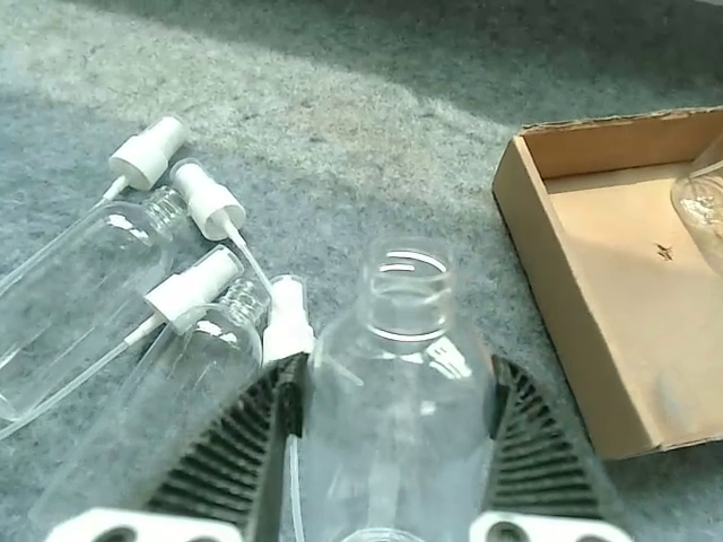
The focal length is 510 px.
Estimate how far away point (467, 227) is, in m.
0.275
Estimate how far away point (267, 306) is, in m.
0.231
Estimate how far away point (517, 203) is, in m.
0.258
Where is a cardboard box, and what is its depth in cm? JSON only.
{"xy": [589, 305], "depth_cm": 21.4}
